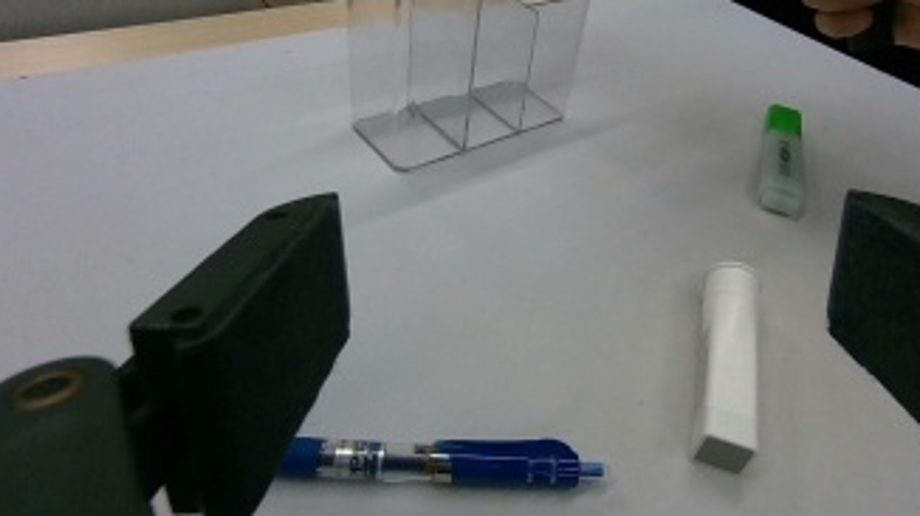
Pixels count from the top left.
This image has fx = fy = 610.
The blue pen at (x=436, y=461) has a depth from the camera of 20.1 centimetres.
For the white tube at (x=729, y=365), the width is 2.1 centimetres.
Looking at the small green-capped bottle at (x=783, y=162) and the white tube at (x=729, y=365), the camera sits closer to the white tube.
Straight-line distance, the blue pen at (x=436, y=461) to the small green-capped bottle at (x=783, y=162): 27.4 centimetres.
